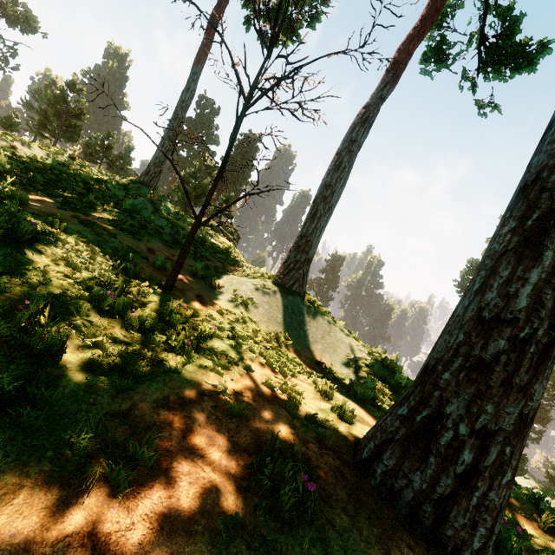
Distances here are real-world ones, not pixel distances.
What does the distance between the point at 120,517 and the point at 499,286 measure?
4.12m

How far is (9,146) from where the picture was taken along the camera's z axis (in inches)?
477

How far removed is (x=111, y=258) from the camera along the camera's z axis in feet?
18.9

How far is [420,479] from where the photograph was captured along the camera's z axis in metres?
2.92

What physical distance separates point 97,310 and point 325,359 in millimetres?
5243

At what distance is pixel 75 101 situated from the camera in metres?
35.5

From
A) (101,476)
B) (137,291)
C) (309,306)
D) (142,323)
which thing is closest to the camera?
(101,476)

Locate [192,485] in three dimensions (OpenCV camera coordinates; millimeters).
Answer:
(-765, 1859, 2484)

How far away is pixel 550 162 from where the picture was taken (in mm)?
3152

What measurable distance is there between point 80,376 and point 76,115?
45.2m

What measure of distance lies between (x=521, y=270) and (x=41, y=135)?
48.7m

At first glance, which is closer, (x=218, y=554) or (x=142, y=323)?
(x=218, y=554)

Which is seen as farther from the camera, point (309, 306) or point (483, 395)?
point (309, 306)

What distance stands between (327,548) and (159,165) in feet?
58.9

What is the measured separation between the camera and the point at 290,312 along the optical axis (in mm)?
8016

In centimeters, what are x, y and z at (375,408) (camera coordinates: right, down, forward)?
(197, 261, 555)

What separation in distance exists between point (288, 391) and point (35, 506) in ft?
10.5

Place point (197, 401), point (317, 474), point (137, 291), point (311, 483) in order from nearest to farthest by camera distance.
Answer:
point (311, 483) → point (317, 474) → point (197, 401) → point (137, 291)

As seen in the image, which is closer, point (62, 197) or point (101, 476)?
point (101, 476)

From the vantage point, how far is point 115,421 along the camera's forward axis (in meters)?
2.78

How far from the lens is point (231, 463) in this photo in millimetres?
2867

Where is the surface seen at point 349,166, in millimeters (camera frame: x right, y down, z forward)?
(2350, -3589, 9008)

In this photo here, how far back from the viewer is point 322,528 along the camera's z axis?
251 cm
